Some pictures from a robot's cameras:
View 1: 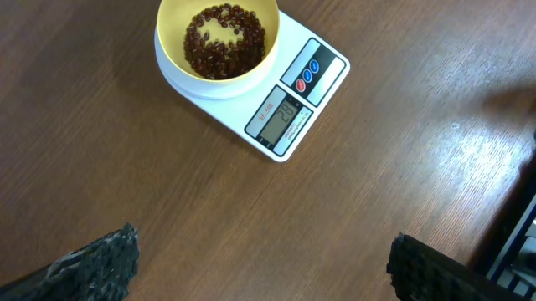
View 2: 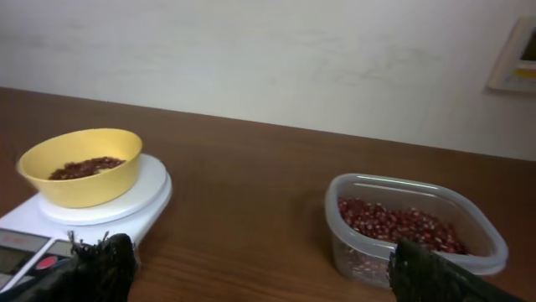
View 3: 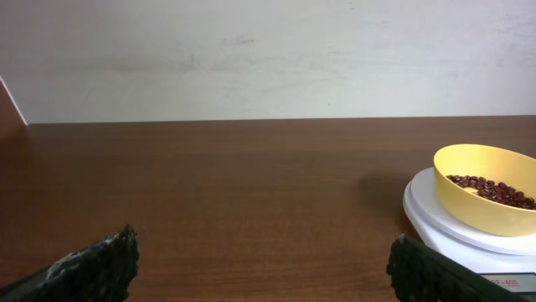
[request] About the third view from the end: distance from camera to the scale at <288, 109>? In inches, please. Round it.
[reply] 13 in
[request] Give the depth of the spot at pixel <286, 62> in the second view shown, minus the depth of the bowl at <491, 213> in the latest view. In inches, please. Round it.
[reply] 13 in
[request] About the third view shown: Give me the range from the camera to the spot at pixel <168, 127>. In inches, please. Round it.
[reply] 23 in
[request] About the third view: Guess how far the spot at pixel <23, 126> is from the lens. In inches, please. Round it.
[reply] 24 in
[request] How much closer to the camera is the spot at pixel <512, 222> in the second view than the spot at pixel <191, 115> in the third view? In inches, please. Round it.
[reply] 9 in
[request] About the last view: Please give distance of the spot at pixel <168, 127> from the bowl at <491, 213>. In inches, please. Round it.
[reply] 22 in
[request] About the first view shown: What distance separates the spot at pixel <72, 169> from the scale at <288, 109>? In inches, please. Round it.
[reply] 11 in
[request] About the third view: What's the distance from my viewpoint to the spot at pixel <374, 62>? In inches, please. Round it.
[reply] 22 in
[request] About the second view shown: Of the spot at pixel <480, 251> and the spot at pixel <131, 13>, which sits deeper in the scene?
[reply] the spot at pixel <131, 13>
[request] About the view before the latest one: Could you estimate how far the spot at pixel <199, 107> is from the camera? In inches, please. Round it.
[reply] 26 in
